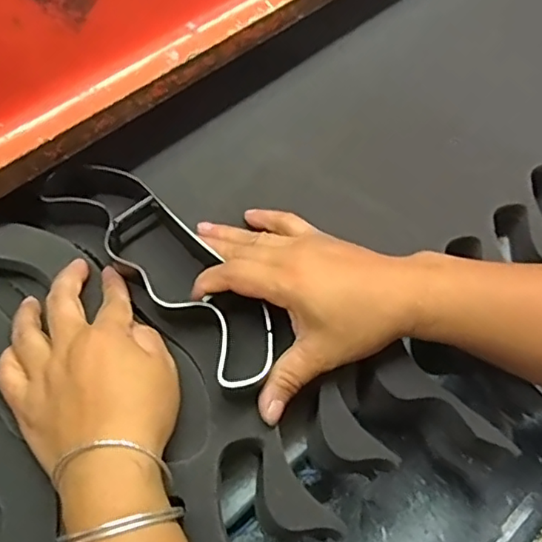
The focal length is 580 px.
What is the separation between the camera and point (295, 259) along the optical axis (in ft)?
1.199

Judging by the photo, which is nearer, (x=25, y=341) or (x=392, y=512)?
(x=25, y=341)

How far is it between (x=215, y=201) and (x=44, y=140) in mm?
132

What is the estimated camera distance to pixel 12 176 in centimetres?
38.1

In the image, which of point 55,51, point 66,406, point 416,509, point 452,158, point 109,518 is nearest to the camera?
point 109,518

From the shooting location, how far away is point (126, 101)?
404 millimetres

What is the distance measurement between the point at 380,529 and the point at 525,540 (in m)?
0.098

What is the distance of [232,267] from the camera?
360mm

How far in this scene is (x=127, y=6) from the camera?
376mm

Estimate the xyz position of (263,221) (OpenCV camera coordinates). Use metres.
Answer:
(-0.005, -0.036, 0.427)

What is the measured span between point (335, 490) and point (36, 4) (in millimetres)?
382

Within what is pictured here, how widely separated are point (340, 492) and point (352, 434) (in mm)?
92

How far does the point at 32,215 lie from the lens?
1.358ft

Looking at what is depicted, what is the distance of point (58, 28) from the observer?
35.6 centimetres

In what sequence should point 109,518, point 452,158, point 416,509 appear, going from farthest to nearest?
point 452,158, point 416,509, point 109,518

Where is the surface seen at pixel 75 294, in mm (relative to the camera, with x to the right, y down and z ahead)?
(-127, 15, 374)

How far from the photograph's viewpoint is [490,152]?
19.15 inches

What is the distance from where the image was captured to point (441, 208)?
1.477 feet

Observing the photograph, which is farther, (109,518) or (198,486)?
(198,486)

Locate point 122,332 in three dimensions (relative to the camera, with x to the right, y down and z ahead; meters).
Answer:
(-0.091, 0.037, 0.353)

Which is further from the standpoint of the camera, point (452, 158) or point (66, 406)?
point (452, 158)

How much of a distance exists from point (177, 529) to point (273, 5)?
14.72 inches

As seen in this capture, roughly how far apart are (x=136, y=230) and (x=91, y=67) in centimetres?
11.9
